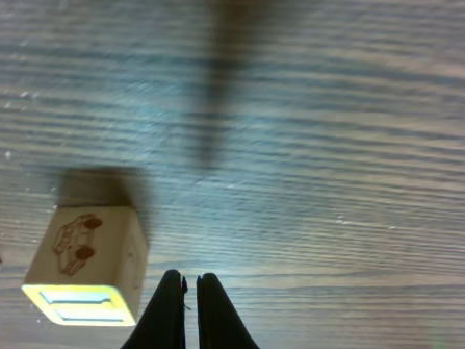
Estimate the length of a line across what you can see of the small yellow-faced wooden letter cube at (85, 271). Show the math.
Actual size ≈ 4.0 cm
Edges: (85, 207), (85, 324)
Apparent size = 324 − 207 = 117 px
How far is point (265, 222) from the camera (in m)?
0.122
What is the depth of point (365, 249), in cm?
13.1
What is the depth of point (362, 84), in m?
0.083
